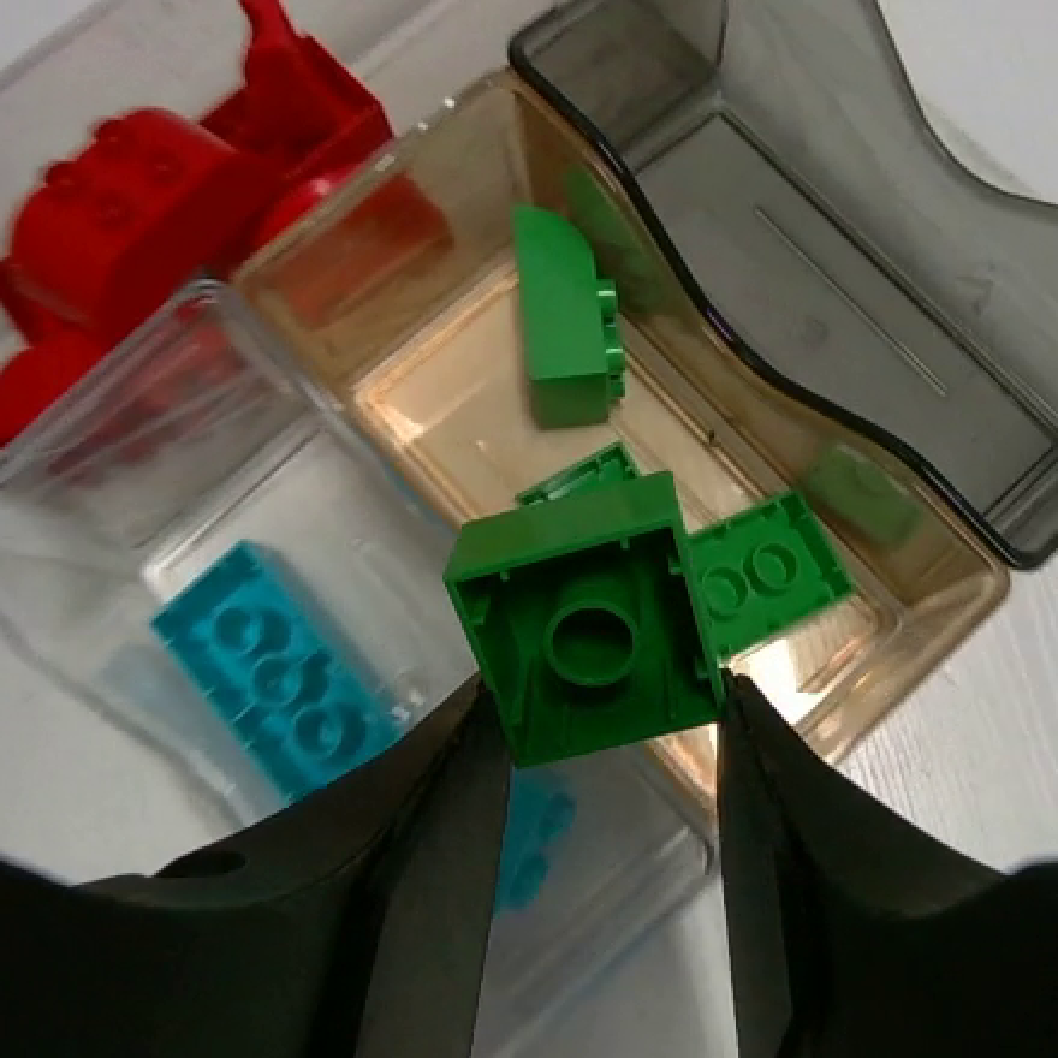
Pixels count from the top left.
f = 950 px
### If you set aside whichever of the green lego at (571, 595) and the green brick at (575, 359) is farther from the camera, is the green brick at (575, 359) what remains?
No.

### Of the statements the green lego at (571, 595) is nearer or the green brick at (575, 359) is nearer, regarding closeness to the lens, which one is an error?
The green brick is nearer.

### Pushing a blind up over this picture from the bottom, which disappears first: the green brick at (575, 359) or the green lego at (571, 595)?
The green lego.

